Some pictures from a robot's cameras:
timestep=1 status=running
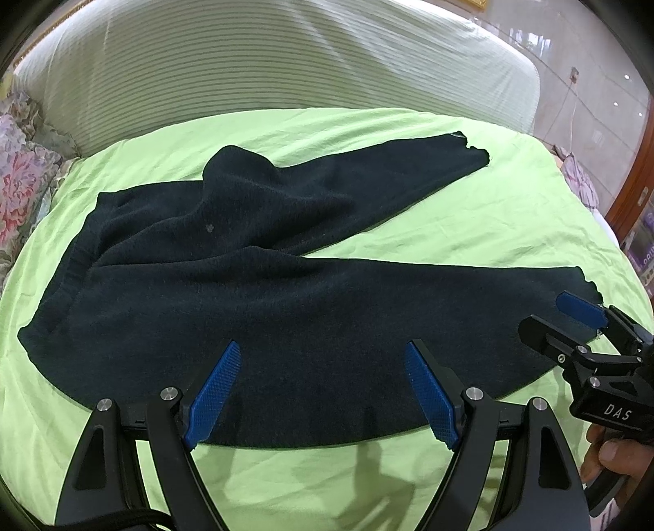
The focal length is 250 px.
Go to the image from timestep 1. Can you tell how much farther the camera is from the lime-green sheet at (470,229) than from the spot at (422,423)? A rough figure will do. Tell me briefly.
Depth difference is 112 millimeters.
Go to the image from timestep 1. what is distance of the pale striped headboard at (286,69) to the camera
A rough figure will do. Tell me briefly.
Roughly 387 millimeters from the viewpoint.
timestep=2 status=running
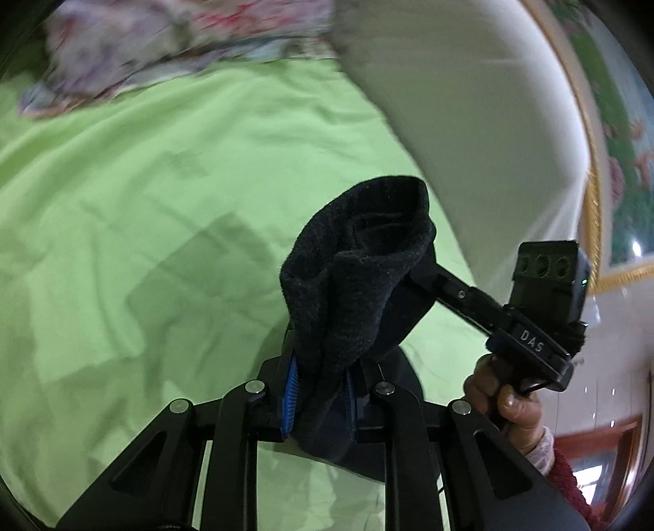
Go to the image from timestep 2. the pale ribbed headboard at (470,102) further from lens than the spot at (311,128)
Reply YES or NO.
YES
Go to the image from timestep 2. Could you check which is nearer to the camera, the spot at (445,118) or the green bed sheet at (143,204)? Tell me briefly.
The green bed sheet at (143,204), by the look of it.
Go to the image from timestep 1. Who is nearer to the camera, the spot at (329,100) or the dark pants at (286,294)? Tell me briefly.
The dark pants at (286,294).
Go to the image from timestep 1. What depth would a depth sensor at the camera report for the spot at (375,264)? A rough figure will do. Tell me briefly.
Estimated at 230 millimeters.
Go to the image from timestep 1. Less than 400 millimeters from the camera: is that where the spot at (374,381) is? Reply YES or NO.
YES
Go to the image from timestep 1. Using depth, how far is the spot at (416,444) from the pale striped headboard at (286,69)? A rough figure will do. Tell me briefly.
Approximately 612 millimeters.
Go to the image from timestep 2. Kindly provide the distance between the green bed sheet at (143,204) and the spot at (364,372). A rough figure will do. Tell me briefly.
My estimate is 182 millimeters.
